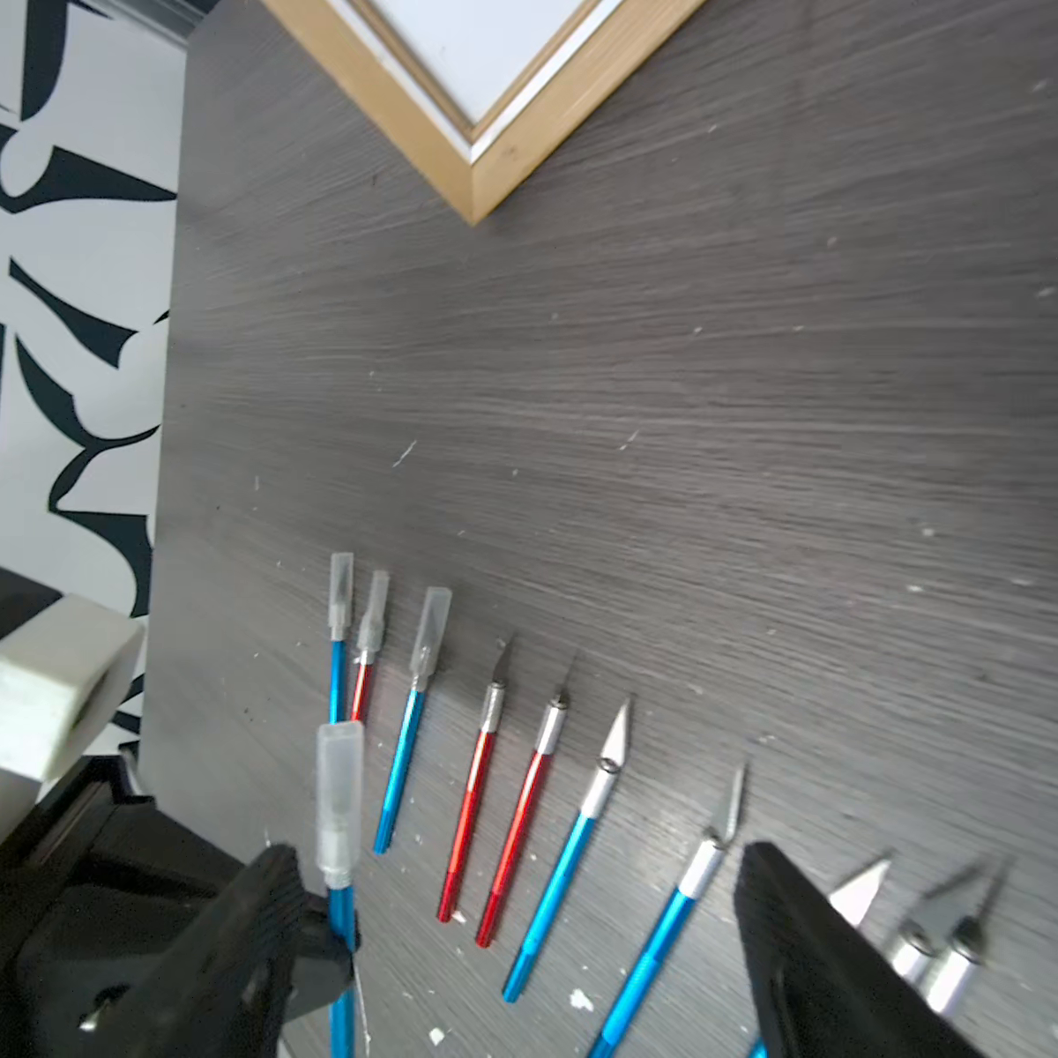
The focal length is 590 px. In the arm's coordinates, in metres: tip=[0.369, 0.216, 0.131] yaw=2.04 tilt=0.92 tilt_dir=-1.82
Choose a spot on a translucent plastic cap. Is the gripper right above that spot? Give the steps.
Translucent plastic cap: at (332, 843)
Where the gripper would land: (808, 742)
Offset right in the picture ≈ -0.091 m
Offset up in the picture ≈ -0.025 m
Picture right, in the arm's axes = (cos(yaw), sin(yaw)) = (cos(2.04), sin(2.04)) = (-0.452, 0.892)
Picture up, in the arm's axes = (-sin(yaw), cos(yaw)) = (-0.892, -0.452)
Move = offset right * picture right + offset up * picture up = -0.091 * (-0.452, 0.892) + (-0.025) * (-0.892, -0.452) = (0.063, -0.070) m
Goal = tip + move = (0.369, 0.216) + (0.063, -0.070) = (0.432, 0.146) m
Distance to move = sqrt(0.063^2 + (-0.070)^2) = 0.094 m
Lined up (within 0.02 m)? 0.094 >= 0.02, so no
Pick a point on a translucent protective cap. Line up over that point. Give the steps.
Translucent protective cap: at (438, 600)
Where the gripper would land: (808, 742)
Offset right in the picture ≈ -0.168 m
Offset up in the picture ≈ 0.036 m
Picture right, in the arm's axes = (cos(yaw), sin(yaw)) = (cos(2.04), sin(2.04)) = (-0.452, 0.892)
Picture up, in the arm's axes = (-sin(yaw), cos(yaw)) = (-0.892, -0.452)
Move = offset right * picture right + offset up * picture up = -0.168 * (-0.452, 0.892) + 0.036 * (-0.892, -0.452) = (0.044, -0.166) m
Goal = tip + move = (0.369, 0.216) + (0.044, -0.166) = (0.413, 0.050) m
Distance to move = sqrt(0.044^2 + (-0.166)^2) = 0.172 m
Lined up before moving (within 0.02 m)? 0.172 >= 0.02, so no
